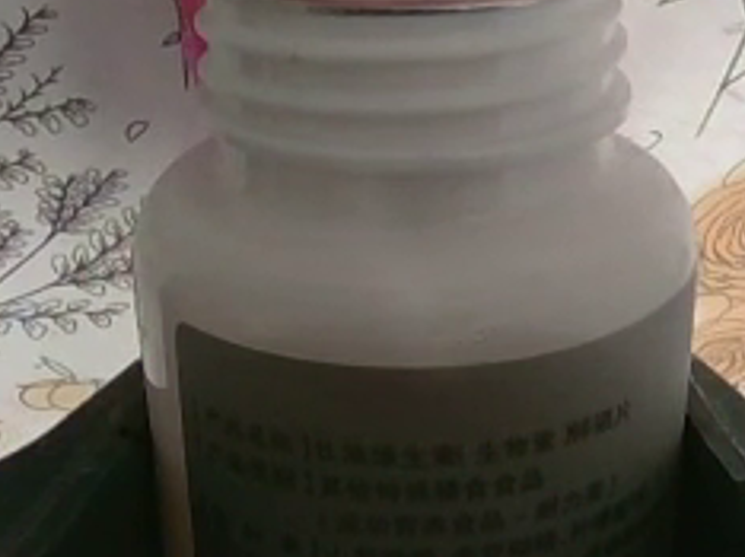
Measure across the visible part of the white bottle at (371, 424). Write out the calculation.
Real span ≈ 4.5 cm
Edge pixels: (154, 424), (679, 424)
Apparent span = 679 − 154 = 525 px
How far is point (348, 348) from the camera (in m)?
0.092
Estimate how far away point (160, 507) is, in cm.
11.8
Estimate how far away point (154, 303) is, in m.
0.102
